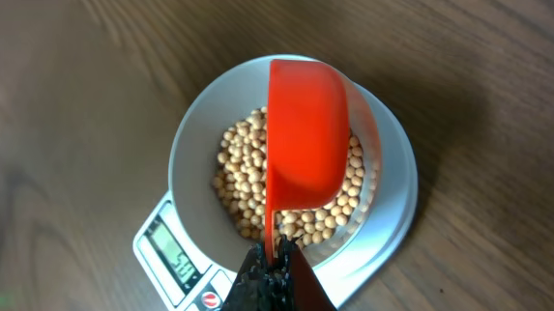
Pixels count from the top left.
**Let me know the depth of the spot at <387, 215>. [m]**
about 0.179 m

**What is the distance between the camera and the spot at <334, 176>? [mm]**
about 109 mm

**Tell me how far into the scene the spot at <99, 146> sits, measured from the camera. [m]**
about 0.333 m

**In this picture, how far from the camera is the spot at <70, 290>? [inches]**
about 11.9 in

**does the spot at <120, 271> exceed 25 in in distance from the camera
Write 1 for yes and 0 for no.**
0

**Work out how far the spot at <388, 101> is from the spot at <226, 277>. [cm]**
about 17.3 cm

